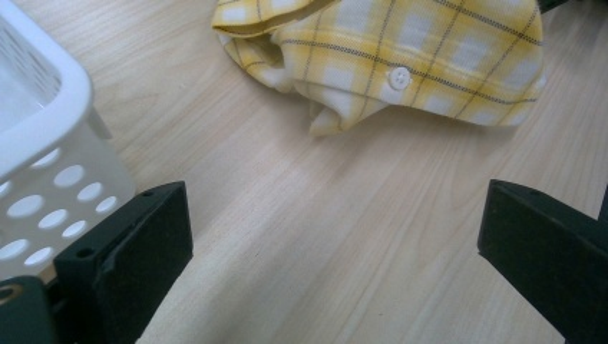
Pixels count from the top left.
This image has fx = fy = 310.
Estimate the real-world distance between the spot at column 145, row 19 and the spot at column 95, row 45. Use mm. Roughly is fine. Format: JSON
Answer:
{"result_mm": 36}
Are the camera and the spot at column 192, row 141 separated by more than 74 millimetres? Format: JSON
Answer:
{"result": true}
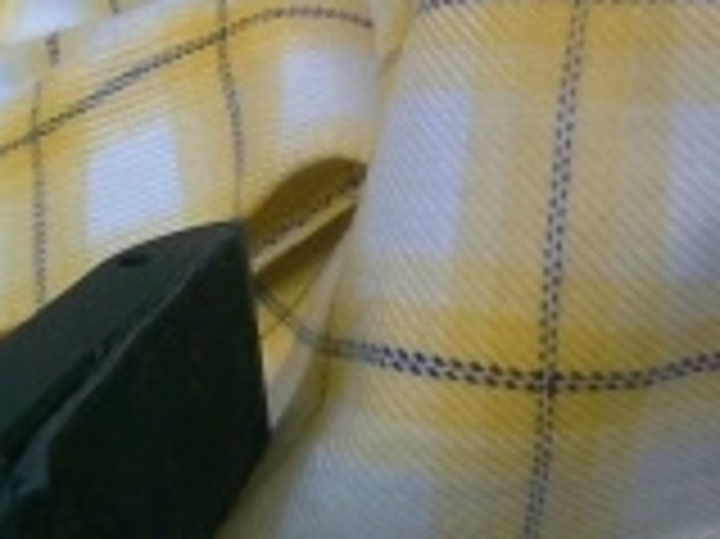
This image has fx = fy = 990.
Estimate the real-world distance between the spot at column 695, row 20 and the spot at column 604, row 305. Use mm. Roughly is fine. Format: JSON
Answer:
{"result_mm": 22}
Are the camera and the spot at column 604, row 305 separated by more than 50 millimetres? Format: JSON
Answer:
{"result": true}
